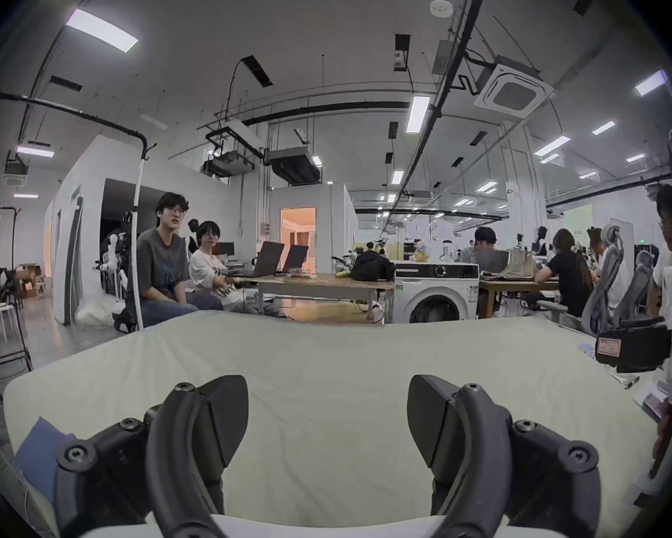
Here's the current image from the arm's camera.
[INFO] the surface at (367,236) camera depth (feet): 25.7
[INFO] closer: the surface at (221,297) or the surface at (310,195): surface at (221,297)
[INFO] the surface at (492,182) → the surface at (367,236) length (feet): 16.0
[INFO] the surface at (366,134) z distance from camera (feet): 19.9
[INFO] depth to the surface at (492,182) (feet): 18.7
